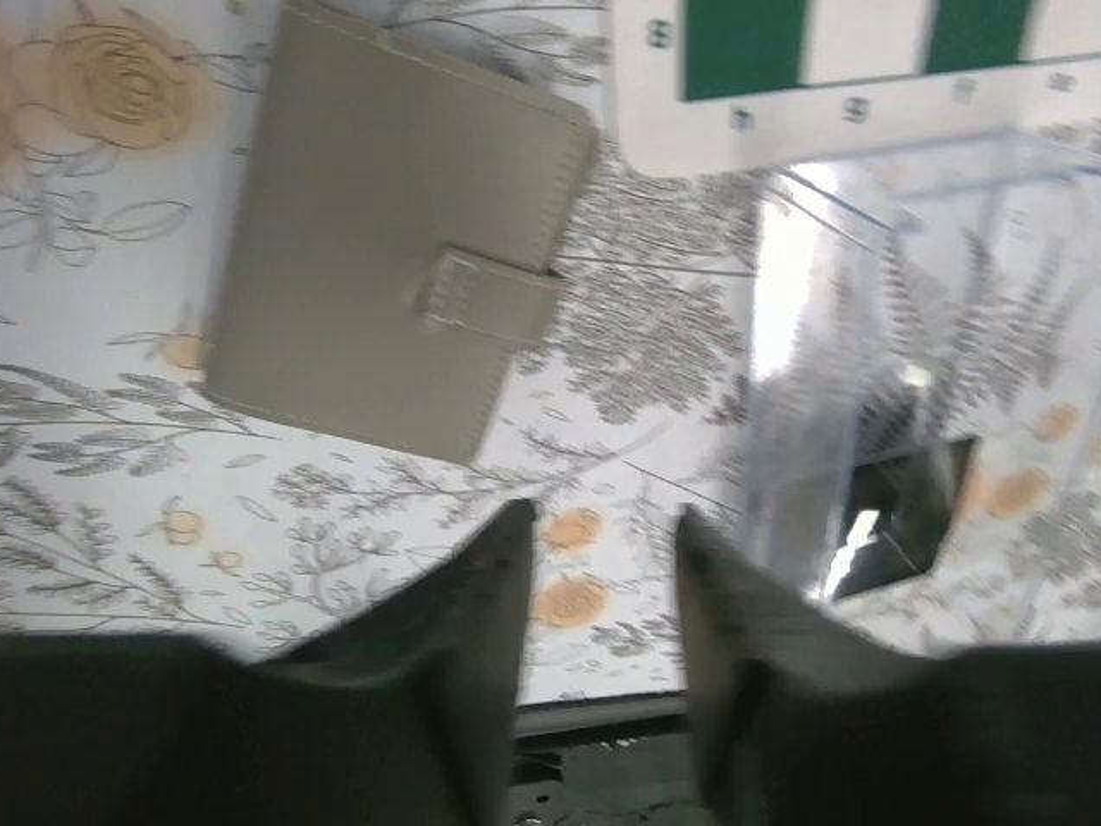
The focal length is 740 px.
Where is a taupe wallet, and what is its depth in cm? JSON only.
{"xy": [417, 159], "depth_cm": 17.2}
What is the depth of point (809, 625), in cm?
8.5
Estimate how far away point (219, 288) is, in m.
0.181
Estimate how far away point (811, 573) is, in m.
0.295
